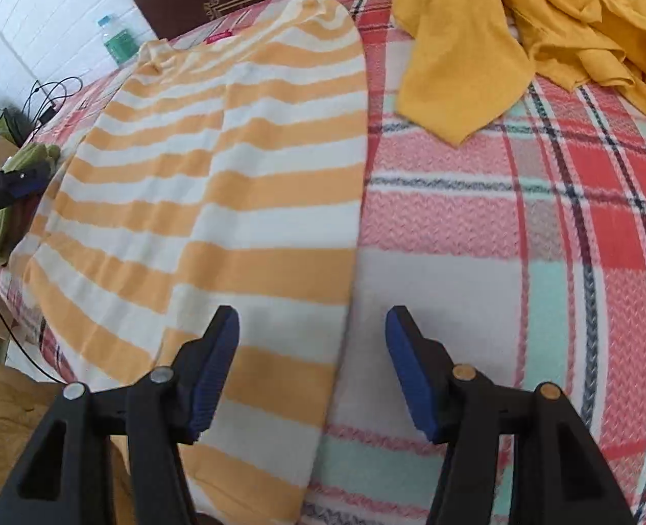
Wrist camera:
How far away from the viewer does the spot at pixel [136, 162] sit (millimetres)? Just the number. 251
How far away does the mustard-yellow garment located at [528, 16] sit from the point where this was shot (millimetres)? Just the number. 146
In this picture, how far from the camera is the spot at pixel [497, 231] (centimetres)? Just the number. 12.8
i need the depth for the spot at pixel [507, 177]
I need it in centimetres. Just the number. 13.8
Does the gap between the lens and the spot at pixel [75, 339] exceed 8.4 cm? yes
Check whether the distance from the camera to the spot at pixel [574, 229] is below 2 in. no
